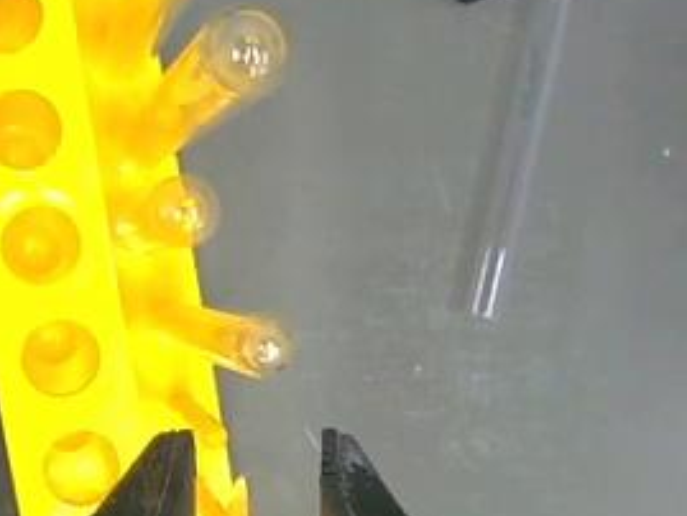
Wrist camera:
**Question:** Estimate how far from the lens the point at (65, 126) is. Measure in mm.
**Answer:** Around 273 mm.

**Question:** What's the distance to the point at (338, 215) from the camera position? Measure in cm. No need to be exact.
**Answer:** It's 39 cm away.

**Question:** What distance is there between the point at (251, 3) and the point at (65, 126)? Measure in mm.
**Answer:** roughly 131 mm

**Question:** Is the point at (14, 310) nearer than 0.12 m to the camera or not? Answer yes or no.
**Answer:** no

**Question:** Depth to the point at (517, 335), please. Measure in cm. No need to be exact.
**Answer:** I'd say 41 cm.

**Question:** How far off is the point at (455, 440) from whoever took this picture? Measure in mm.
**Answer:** I'd say 406 mm.

